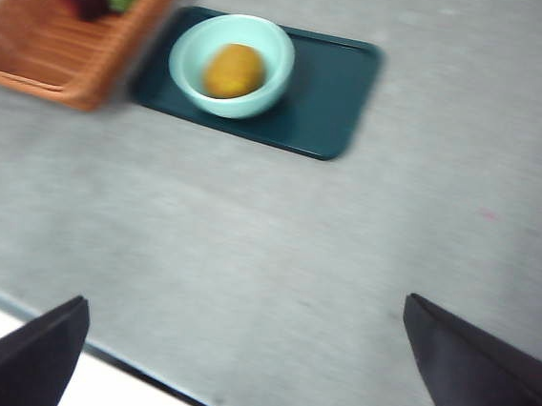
I need to move sideways to line up with the bowl at pixel [195, 49], and the move is 55 millimeters left.
From the end effector fingertips to the dark teal rectangular plate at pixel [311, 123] it is 362 millimeters.
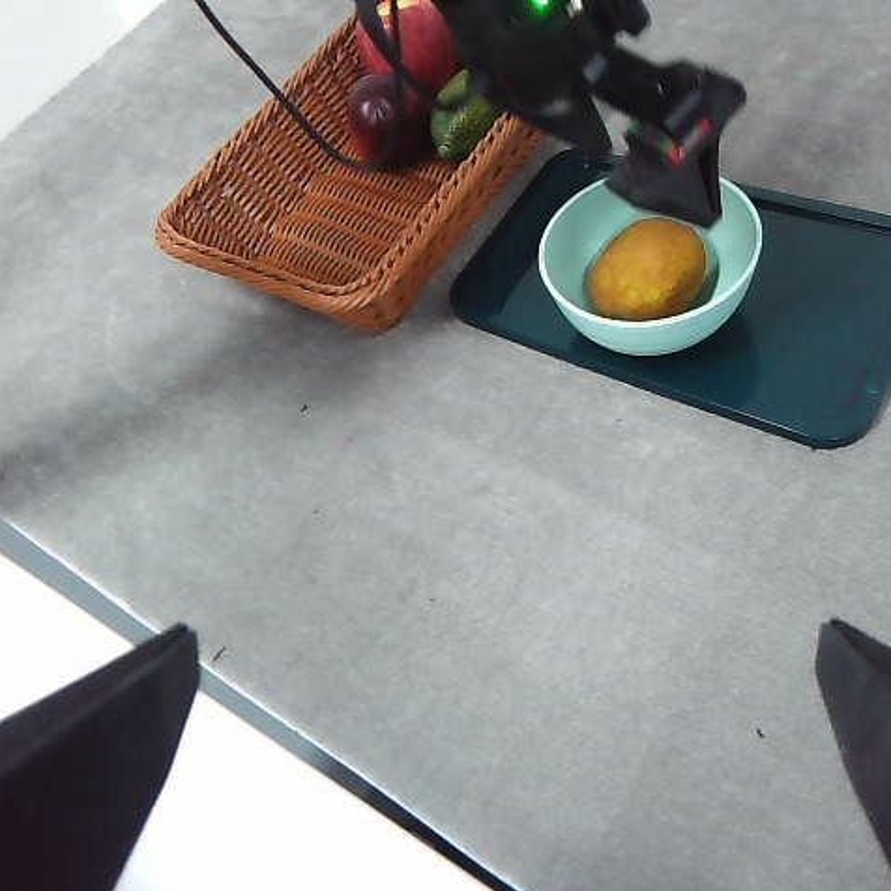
I need to move sideways to line up with the mint-green bowl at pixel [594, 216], and the move is 51 millimeters right.
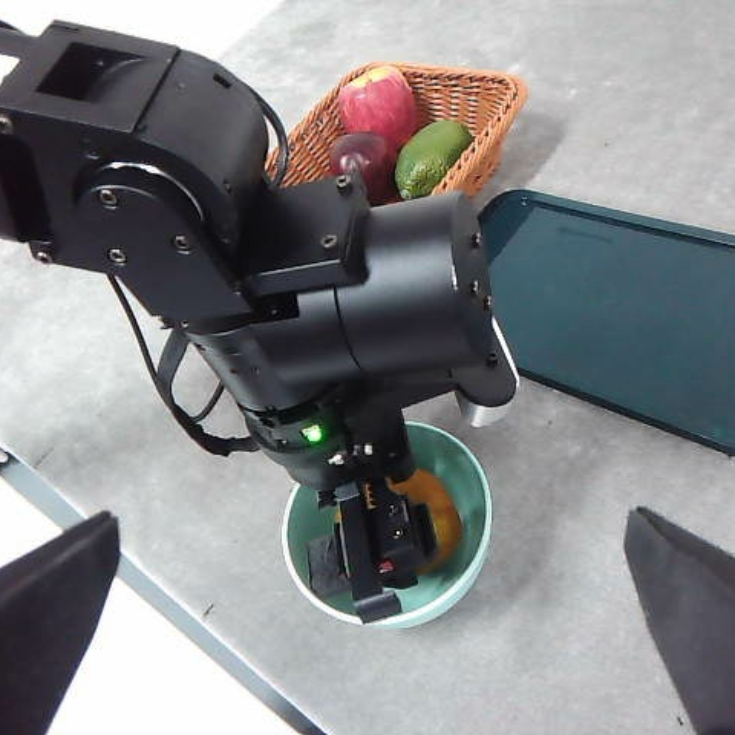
I need to move sideways to line up with the dark tray-like plate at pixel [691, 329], and the move is 208 millimeters right.
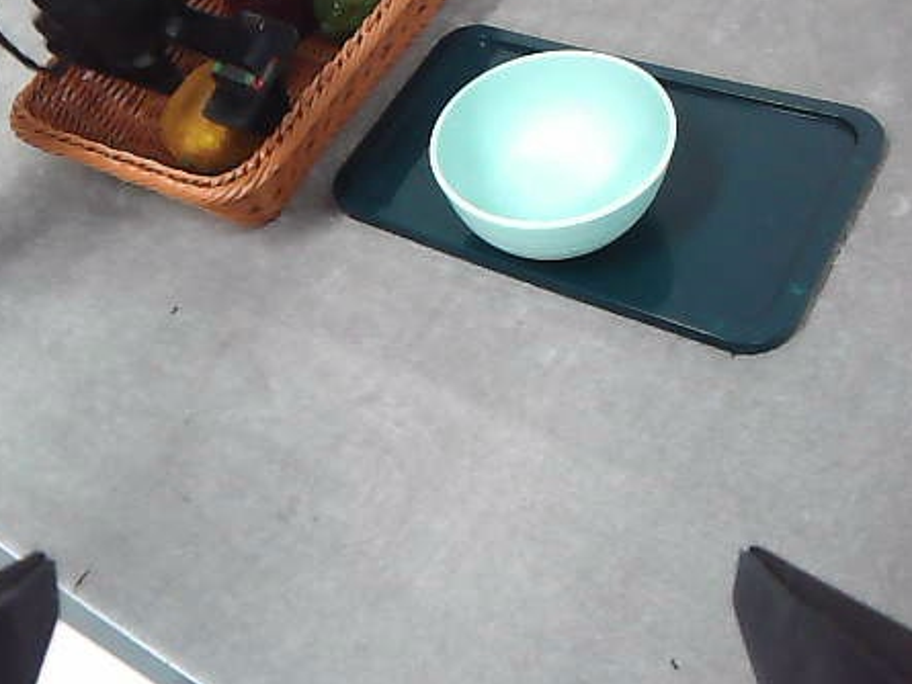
I need to move sideways to line up with the mint-green bowl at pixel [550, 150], and the move is 85 millimeters right.
